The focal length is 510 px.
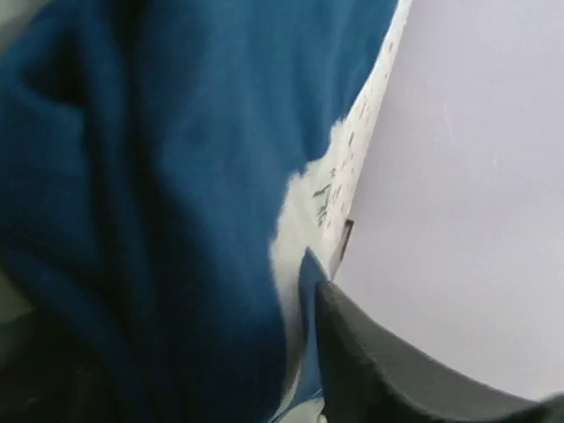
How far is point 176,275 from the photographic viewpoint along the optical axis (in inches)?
3.71

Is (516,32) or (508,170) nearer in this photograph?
(516,32)

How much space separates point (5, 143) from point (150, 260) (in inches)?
1.26

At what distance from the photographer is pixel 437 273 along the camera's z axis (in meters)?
0.810

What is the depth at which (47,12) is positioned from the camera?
0.240 ft

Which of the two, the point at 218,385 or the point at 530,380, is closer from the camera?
the point at 218,385

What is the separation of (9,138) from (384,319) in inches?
33.74

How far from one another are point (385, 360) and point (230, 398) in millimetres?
36

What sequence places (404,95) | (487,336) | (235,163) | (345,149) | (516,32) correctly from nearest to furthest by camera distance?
(235,163)
(345,149)
(516,32)
(404,95)
(487,336)

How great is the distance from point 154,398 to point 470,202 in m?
0.707

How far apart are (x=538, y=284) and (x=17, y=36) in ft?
2.689

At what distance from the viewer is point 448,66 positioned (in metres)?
0.672

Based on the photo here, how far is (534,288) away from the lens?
769mm

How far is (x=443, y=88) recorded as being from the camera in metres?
0.686

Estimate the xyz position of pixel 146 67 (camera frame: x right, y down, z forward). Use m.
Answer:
(-0.022, -0.024, 0.083)

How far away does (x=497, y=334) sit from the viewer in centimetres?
82.0

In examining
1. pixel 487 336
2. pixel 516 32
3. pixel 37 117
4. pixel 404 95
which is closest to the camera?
pixel 37 117

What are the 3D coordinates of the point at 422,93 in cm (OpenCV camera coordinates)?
(19.0, -16.0, 69.7)

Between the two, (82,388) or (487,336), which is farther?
(487,336)

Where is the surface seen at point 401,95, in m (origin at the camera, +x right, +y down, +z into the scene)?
(0.164, -0.160, 0.707)

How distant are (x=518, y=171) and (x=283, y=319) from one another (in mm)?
673

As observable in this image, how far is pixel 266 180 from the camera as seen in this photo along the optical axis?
115 millimetres

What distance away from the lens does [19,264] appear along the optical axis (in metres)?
0.081
